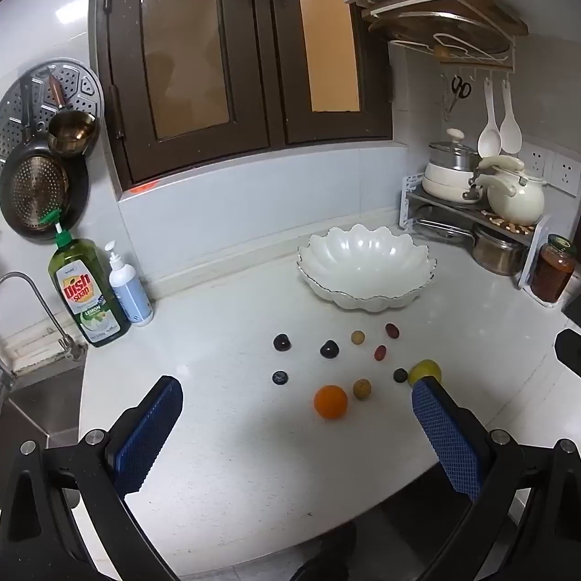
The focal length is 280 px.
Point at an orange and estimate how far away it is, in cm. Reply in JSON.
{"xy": [331, 401], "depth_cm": 33.5}
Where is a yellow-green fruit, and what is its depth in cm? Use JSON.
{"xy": [425, 367], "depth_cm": 34.6}
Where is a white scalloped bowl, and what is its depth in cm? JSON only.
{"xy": [372, 271], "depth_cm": 60.2}
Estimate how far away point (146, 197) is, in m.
0.49
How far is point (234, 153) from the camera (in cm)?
58.5
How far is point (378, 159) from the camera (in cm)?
67.8
